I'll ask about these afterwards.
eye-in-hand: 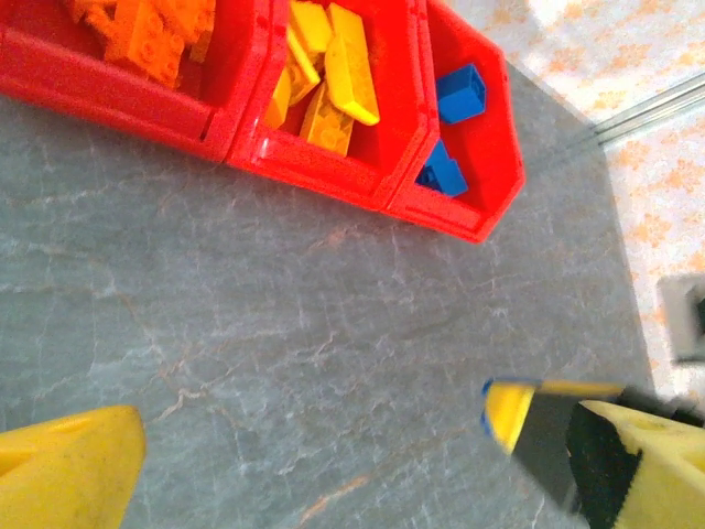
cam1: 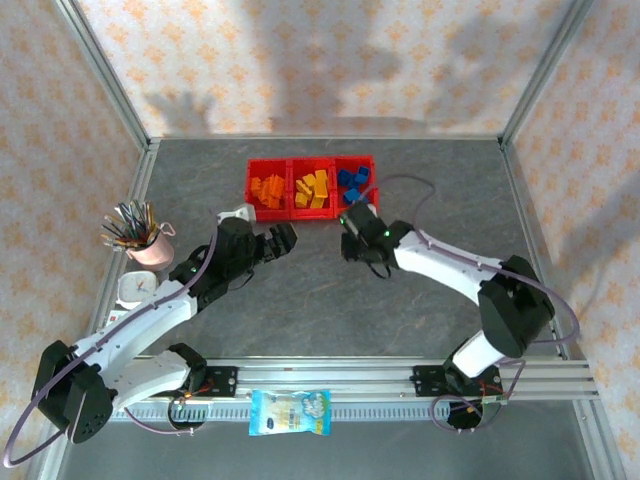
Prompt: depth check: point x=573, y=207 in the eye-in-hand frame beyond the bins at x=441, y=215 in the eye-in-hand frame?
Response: yep

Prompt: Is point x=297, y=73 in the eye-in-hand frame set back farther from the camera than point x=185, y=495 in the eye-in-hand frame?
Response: yep

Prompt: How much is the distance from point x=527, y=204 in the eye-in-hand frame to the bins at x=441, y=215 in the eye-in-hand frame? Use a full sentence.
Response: Taking depth into account, point x=527, y=204 in the eye-in-hand frame and the bins at x=441, y=215 in the eye-in-hand frame are 8.9 inches apart.

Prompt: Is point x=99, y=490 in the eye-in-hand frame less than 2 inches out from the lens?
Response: nope

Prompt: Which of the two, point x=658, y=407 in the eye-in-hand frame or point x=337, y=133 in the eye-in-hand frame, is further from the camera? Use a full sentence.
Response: Between point x=658, y=407 in the eye-in-hand frame and point x=337, y=133 in the eye-in-hand frame, the greater distance from the camera belongs to point x=337, y=133 in the eye-in-hand frame.

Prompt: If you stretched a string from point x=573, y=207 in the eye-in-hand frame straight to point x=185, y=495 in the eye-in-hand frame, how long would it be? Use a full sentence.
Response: The real-world distance between point x=573, y=207 in the eye-in-hand frame and point x=185, y=495 in the eye-in-hand frame is approximately 23.5 inches.

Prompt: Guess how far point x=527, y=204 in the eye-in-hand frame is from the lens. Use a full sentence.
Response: Along the camera's viewing axis, point x=527, y=204 in the eye-in-hand frame is 20.8 inches out.

